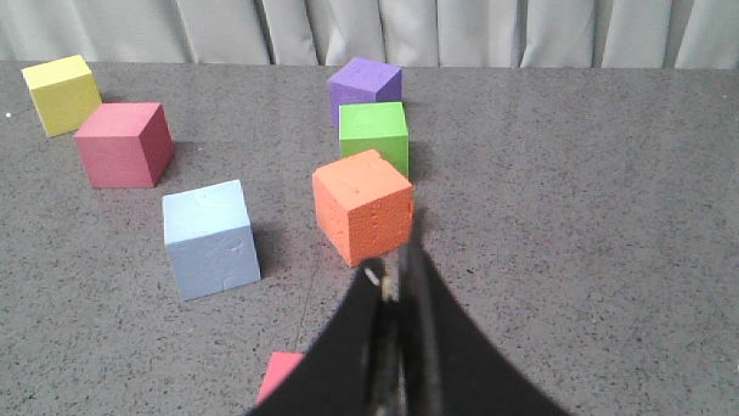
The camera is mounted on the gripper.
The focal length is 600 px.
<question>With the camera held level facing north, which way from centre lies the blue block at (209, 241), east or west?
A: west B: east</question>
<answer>A: west</answer>
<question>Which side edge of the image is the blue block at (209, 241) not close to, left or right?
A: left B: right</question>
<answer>B: right</answer>
